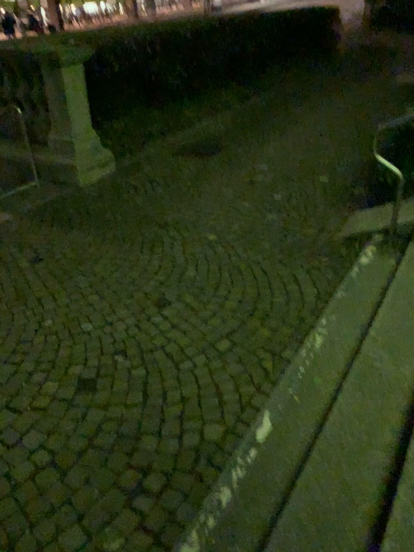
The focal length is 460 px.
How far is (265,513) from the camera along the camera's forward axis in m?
1.72

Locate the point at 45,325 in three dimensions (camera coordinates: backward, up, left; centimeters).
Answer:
(-304, -37, 107)

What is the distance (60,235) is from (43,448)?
96.3 inches

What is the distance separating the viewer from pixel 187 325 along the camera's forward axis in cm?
298

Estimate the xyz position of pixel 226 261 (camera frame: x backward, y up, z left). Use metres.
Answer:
(-3.66, 0.07, -0.16)

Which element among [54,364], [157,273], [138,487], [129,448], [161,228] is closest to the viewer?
[138,487]

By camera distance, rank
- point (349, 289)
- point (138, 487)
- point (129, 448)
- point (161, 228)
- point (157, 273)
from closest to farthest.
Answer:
point (138, 487) → point (129, 448) → point (349, 289) → point (157, 273) → point (161, 228)

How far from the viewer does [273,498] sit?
1.76 metres

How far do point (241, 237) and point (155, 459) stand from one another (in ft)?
7.53

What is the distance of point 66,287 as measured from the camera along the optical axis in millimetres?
3457

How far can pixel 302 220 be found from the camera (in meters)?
4.25

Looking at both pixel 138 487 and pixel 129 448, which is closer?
pixel 138 487

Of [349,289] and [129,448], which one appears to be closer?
[129,448]

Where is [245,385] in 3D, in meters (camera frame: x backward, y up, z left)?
(-2.45, -0.62, -0.21)

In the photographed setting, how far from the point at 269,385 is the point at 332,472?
69 centimetres

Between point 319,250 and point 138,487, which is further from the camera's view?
point 319,250

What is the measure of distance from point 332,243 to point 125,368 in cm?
207

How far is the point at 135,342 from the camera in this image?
285 cm

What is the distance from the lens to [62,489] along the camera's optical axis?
1997 millimetres

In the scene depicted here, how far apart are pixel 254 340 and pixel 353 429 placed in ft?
3.22

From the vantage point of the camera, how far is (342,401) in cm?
207

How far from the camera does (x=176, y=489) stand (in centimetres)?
195

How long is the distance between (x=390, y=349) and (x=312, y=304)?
2.86ft
